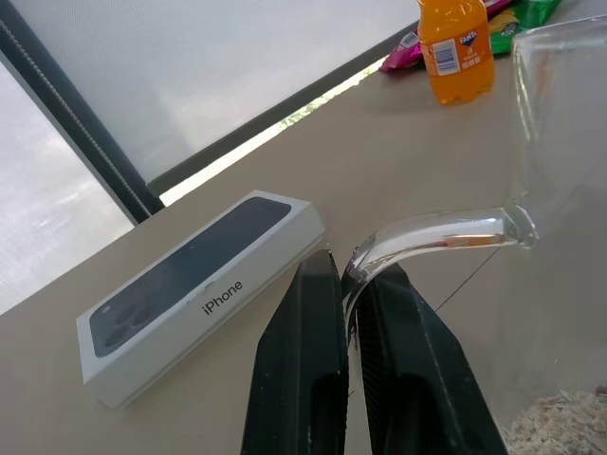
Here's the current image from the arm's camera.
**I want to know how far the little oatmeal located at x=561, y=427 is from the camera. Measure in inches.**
Roughly 5.2 in.

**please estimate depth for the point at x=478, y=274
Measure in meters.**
The point at x=478, y=274 sits about 0.202 m away.

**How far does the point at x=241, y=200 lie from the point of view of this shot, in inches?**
It's roughly 13.4 in from the lens.

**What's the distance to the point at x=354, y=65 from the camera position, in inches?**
Looks like 32.7 in.

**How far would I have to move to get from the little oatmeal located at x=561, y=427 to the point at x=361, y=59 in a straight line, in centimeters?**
That's roughly 83.5 cm.

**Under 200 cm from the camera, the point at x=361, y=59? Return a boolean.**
true

